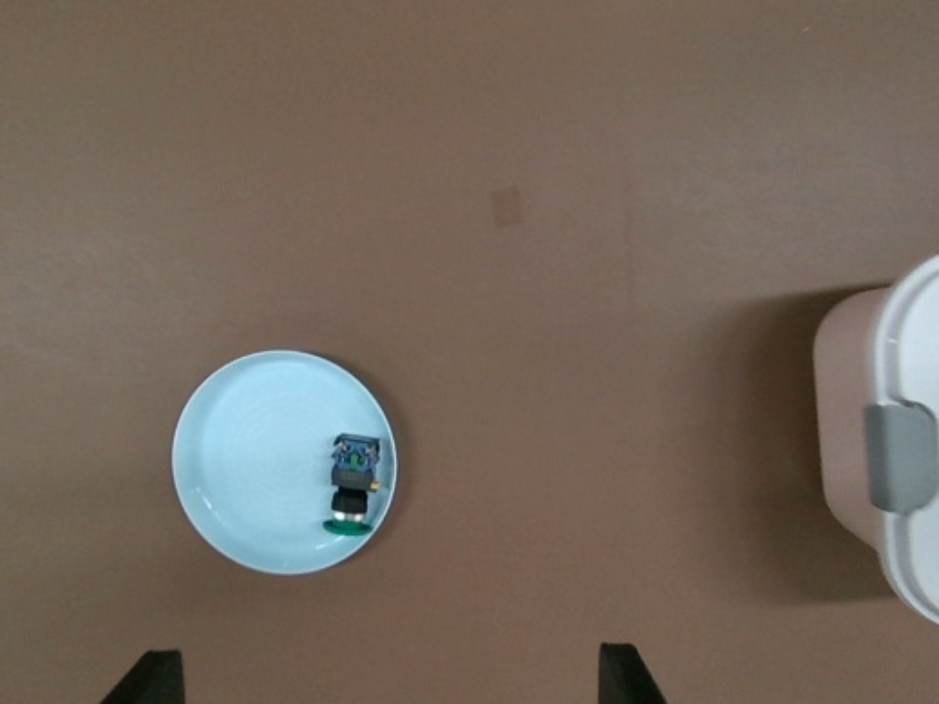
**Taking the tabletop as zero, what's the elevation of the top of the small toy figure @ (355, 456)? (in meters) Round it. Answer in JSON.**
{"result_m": 0.03}

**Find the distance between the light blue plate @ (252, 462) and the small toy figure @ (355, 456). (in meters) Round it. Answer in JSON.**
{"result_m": 0.10}

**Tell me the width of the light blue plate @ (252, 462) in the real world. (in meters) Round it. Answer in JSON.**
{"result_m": 0.18}

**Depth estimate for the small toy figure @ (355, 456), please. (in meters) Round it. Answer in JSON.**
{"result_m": 0.55}

